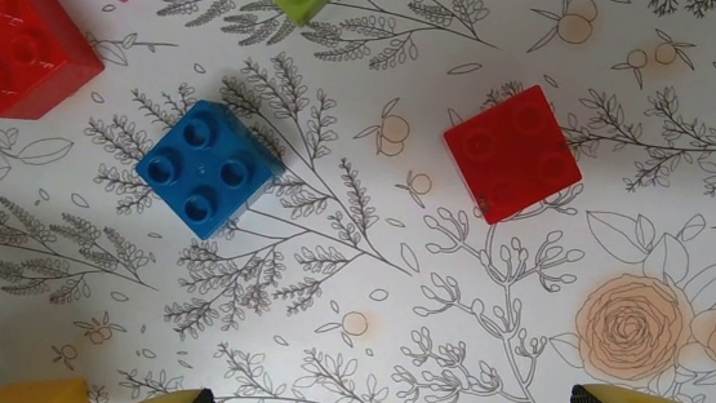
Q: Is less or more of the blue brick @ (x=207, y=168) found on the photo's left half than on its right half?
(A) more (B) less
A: A
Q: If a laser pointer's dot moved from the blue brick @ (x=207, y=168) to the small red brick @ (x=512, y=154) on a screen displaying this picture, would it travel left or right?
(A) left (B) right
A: B
